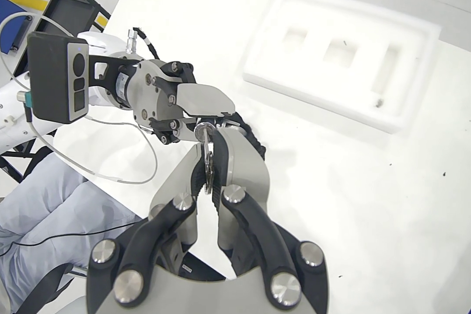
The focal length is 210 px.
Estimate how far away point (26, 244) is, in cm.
62.3
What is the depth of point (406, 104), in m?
0.330
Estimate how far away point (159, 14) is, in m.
0.540
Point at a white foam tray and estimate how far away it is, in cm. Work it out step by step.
Pixel: (358, 61)
Edges: (258, 28), (424, 82)
Span in pixels = √((424 − 258)² + (82 − 28)²) = 175 px
Real span ≈ 31.4 cm
Depth = focal length × real span ÷ span in pixels = 210 × 31.4 ÷ 175 = 37.7 cm
